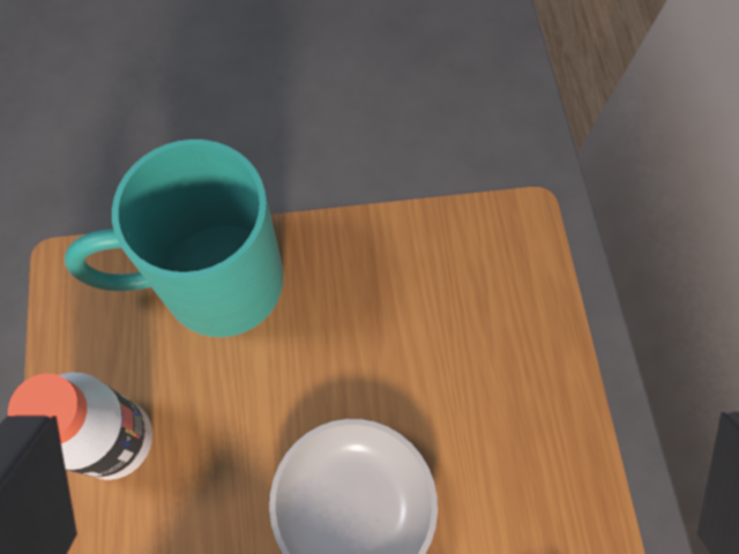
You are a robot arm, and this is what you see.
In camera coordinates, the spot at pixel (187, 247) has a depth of 42.7 cm.
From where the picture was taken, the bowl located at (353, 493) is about 37.9 cm away.
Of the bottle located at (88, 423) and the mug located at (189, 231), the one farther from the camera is the mug.
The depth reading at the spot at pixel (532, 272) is 43.2 cm.
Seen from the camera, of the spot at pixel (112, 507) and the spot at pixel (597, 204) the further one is the spot at pixel (597, 204).
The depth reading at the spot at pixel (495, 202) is 44.8 cm.
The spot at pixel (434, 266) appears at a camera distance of 43.2 cm.
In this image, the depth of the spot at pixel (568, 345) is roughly 41.7 cm.
